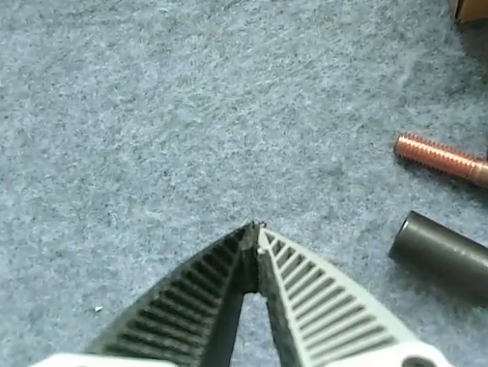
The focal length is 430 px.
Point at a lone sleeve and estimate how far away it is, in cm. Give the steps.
Location: (450, 257)
Endpoints: (441, 278), (463, 235)
Size in pixels = √((463 - 441)² + (278 - 235)²) = 48 px
Actual size ≈ 1.5 cm
Distance = focal length × actual size / size in pixels = 430 × 1.5 / 48 = 13.4 cm
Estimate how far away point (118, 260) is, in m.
0.178
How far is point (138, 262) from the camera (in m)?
0.176
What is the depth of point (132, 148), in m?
0.189
